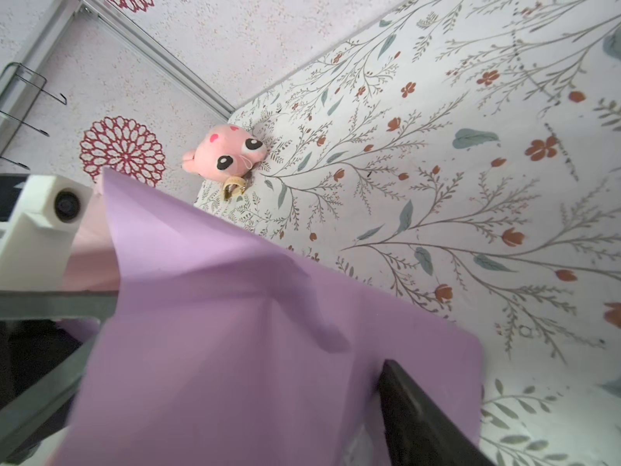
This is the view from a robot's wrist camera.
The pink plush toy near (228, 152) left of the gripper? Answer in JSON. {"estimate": true}
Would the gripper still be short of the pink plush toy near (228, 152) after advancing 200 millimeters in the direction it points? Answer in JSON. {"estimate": true}
